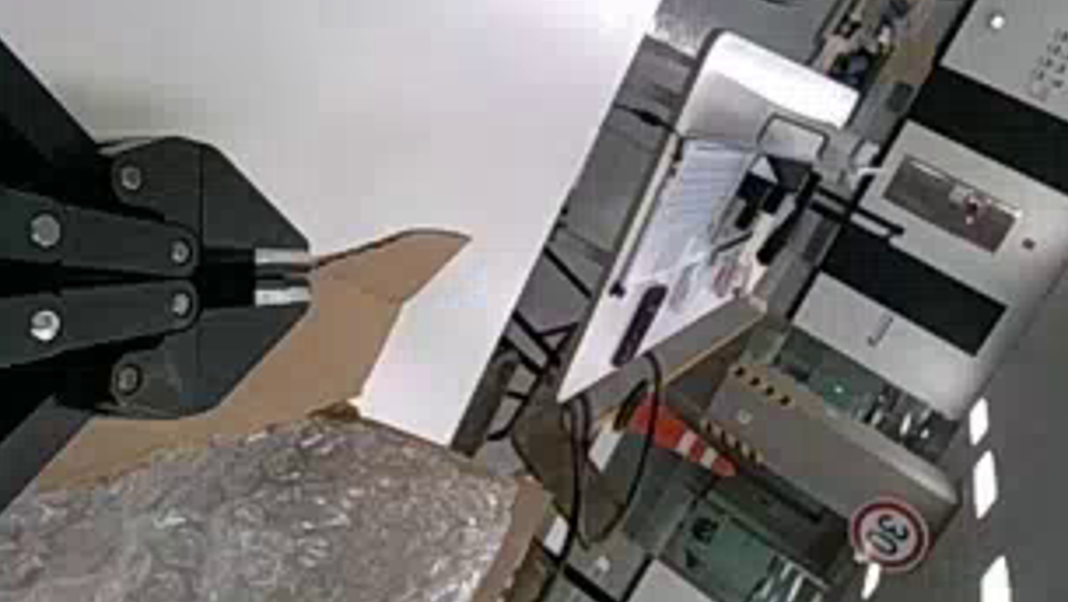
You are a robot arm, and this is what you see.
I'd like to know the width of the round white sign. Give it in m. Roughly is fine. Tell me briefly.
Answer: The round white sign: about 0.4 metres.
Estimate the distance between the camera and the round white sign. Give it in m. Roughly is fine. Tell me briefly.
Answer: Depth: 4.6 metres.
